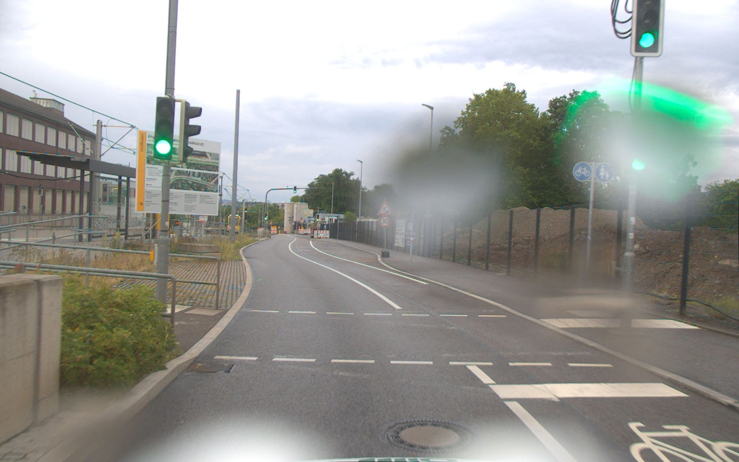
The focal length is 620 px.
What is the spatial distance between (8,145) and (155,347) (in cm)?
8683

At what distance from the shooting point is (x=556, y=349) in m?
7.96

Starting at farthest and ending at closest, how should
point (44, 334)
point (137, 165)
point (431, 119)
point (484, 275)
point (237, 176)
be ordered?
point (237, 176) → point (431, 119) → point (137, 165) → point (484, 275) → point (44, 334)

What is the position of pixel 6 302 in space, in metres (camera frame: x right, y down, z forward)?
(-2.31, 0.45, 3.90)

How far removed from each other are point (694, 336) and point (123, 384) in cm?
755

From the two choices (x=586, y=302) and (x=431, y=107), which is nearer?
(x=586, y=302)

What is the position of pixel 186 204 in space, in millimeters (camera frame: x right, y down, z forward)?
(-7720, -876, 25415)

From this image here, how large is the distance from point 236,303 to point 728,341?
838 centimetres

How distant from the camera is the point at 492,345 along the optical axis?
832 centimetres

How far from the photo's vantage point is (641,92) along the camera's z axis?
30.4 ft

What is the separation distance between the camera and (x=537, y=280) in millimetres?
18419

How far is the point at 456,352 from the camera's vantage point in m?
7.75

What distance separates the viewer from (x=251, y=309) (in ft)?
37.7

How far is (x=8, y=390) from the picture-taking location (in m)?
3.98

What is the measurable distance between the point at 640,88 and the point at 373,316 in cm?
549

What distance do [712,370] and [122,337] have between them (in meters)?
5.95

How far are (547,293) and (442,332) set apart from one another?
19.6ft

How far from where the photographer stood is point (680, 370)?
667 centimetres

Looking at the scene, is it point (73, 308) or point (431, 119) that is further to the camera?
point (431, 119)

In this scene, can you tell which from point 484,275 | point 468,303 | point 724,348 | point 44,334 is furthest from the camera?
point 484,275

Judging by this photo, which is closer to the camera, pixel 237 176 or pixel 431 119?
pixel 431 119

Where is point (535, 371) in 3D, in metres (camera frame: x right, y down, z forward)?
(1.75, 1.51, 6.81)

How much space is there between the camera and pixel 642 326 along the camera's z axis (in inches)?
380
